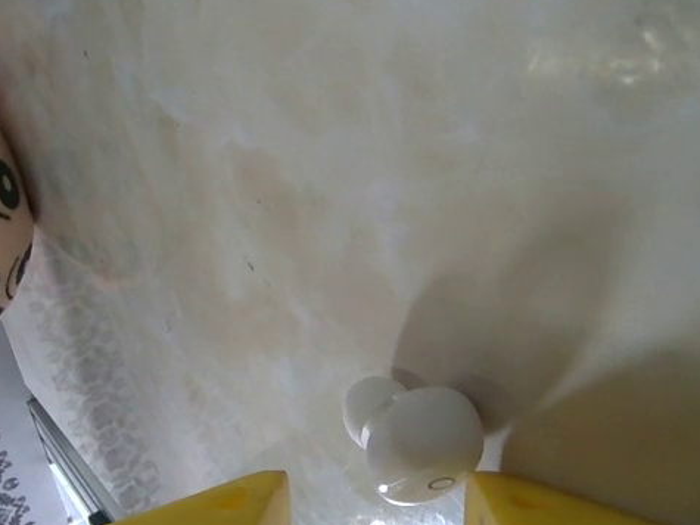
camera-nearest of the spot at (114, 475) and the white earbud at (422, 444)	The white earbud at (422, 444).
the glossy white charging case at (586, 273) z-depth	Can't see any glossy white charging case.
